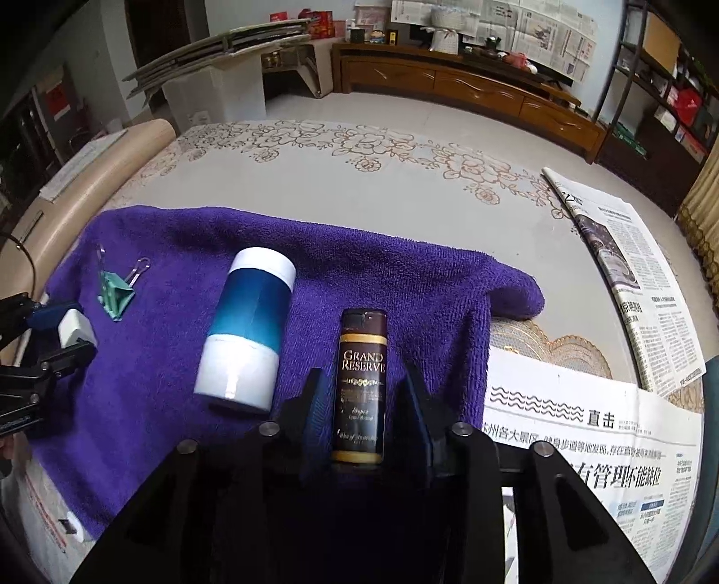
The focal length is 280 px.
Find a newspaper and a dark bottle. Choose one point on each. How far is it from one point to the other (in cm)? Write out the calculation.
Newspaper: at (555, 408), depth ~ 12.3 cm
Dark bottle: at (360, 376), depth ~ 12.3 cm
Offset in the image plane ~ 11.4 cm
Depth offset = 12.3 - 12.3 = 0.0 cm
Total distance = sqrt(offset in the image plane**2 + depth offset**2) = sqrt(11.4**2 + 0.0**2) = 11.4 cm
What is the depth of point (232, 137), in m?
0.286
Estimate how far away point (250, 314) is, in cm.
11.1
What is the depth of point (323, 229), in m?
0.138
